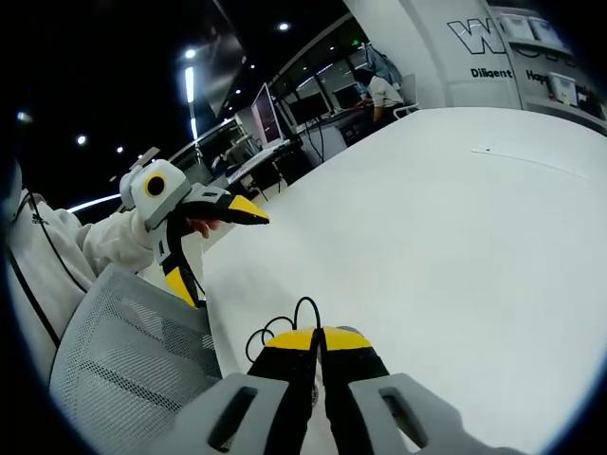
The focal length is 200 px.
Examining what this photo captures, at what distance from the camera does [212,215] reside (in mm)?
215

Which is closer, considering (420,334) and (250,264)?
(420,334)

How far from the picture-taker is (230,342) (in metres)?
0.22

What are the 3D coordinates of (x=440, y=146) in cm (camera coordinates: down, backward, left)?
(-20.5, -37.4, -30.4)

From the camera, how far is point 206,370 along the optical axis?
0.674 feet

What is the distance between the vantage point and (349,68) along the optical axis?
273.5 centimetres

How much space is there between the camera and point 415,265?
0.616 ft

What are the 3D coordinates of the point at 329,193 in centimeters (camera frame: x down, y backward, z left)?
(-8.4, -42.7, -3.8)

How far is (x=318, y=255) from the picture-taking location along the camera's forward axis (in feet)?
0.92

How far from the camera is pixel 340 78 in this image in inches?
118.66

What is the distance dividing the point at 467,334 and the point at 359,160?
0.49 metres

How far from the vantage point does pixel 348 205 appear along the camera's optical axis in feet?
1.15

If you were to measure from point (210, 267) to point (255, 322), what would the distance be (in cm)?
25.4

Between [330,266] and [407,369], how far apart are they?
15.6 cm

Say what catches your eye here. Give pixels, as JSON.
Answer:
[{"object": "wall", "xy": [495, 73]}]

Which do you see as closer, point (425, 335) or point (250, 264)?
point (425, 335)

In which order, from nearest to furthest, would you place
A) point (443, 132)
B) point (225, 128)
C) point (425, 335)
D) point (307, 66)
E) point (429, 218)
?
point (425, 335)
point (429, 218)
point (443, 132)
point (307, 66)
point (225, 128)

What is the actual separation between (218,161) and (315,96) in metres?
2.14
